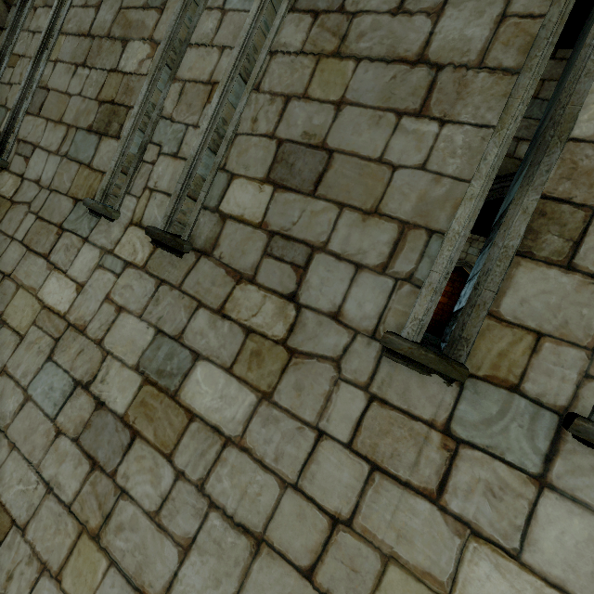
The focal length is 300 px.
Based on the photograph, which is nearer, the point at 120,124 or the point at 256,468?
the point at 256,468

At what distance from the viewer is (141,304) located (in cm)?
250

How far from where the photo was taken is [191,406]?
2.11 m

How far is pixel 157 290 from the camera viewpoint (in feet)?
8.28

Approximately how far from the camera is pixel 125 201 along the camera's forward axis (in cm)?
289

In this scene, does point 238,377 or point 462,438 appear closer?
point 462,438

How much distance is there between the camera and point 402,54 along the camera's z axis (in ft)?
6.82

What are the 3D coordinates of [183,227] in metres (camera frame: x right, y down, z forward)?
(-1.06, -0.65, 2.78)

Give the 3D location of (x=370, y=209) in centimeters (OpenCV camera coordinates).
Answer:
(50, -60, 203)

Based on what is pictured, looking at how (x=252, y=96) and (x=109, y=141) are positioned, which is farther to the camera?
(x=109, y=141)

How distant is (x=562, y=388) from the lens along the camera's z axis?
153 centimetres

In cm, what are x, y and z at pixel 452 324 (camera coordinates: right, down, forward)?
(102, 18, 195)

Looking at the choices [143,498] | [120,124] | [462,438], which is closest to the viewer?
[462,438]

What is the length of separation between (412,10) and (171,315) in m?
2.86

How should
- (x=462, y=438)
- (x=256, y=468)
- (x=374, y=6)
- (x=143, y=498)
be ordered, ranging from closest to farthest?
(x=462, y=438), (x=256, y=468), (x=143, y=498), (x=374, y=6)

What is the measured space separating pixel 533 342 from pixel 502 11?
208 centimetres

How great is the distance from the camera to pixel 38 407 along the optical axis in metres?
2.50

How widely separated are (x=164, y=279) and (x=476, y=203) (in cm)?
235

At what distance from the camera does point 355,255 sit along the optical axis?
2016 millimetres

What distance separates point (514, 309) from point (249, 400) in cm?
169

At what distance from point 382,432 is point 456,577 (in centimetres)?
71

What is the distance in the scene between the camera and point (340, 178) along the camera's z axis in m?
2.12

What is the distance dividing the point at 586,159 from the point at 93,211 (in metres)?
3.90
